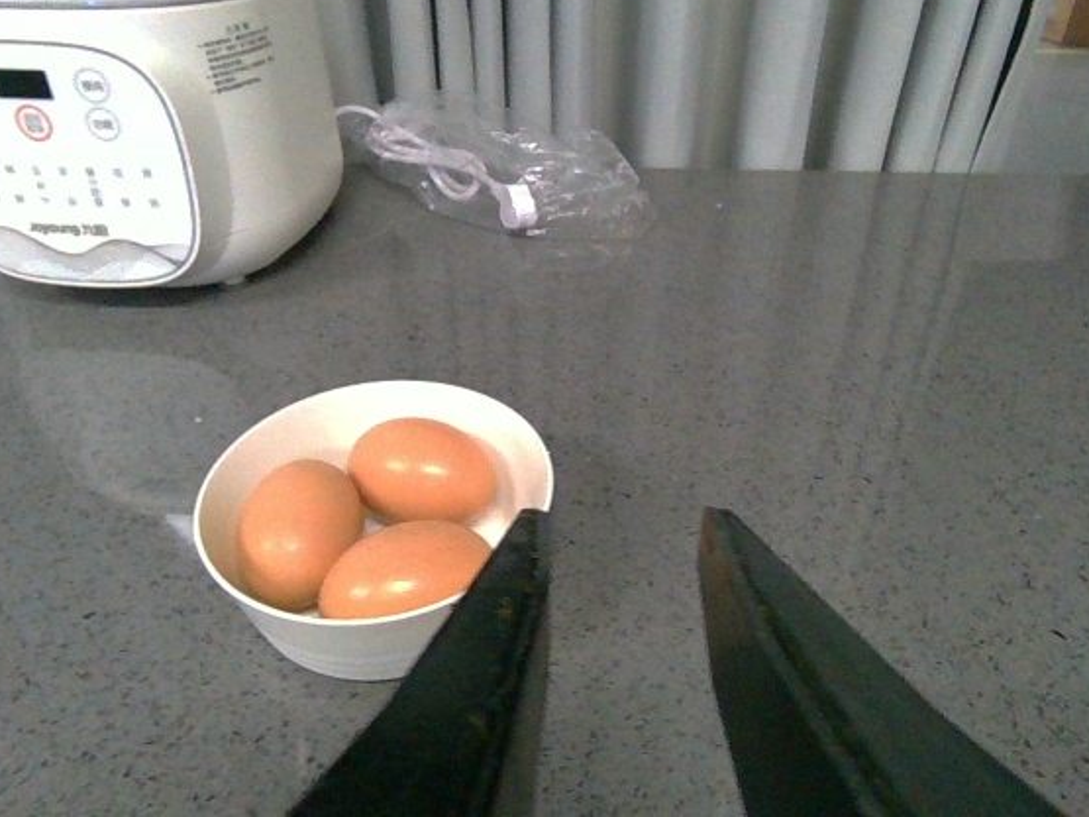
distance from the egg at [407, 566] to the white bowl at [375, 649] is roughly 2.5 cm
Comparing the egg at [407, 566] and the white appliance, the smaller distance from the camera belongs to the egg.
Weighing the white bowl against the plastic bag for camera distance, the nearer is the white bowl.
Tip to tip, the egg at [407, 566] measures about 5.3 cm.
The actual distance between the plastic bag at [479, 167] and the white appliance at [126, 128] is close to 24.3 cm.
